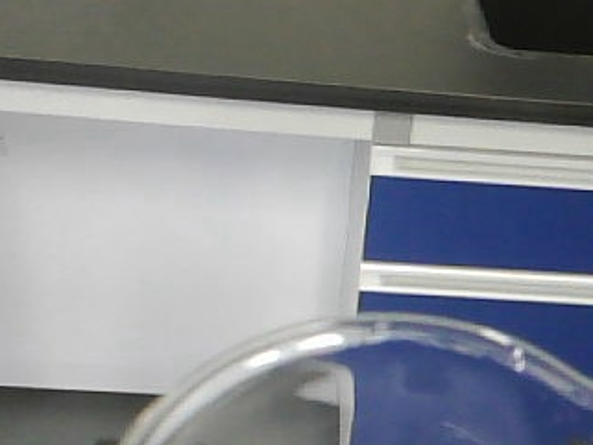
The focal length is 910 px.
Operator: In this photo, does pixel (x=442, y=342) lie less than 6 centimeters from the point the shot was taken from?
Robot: No.
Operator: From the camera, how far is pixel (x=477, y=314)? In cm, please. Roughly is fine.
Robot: 102 centimeters or so.
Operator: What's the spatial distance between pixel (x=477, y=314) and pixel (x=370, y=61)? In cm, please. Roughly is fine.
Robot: Roughly 31 centimeters in a straight line.
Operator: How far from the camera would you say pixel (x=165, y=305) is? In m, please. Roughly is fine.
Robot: 1.48 meters, roughly.
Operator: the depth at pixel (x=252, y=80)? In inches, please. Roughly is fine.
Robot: 34 inches or so.
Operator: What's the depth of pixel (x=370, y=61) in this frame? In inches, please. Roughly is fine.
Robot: Pixel (x=370, y=61) sits about 37 inches away.
